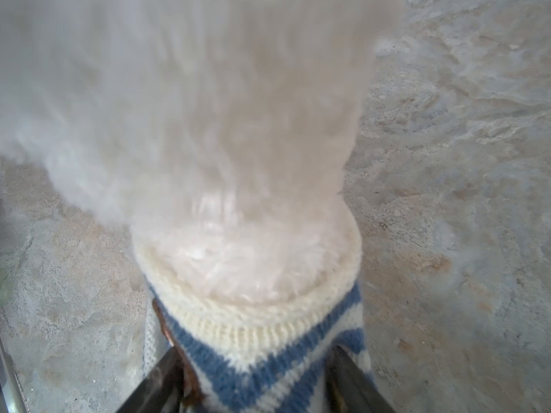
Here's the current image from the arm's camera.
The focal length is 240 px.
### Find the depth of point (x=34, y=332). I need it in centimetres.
21.3

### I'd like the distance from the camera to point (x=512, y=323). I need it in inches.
6.8

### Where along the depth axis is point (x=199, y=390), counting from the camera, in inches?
2.7

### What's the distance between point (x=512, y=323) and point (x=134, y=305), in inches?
11.4

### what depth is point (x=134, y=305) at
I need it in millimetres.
211

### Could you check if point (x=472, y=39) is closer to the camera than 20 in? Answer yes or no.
Yes

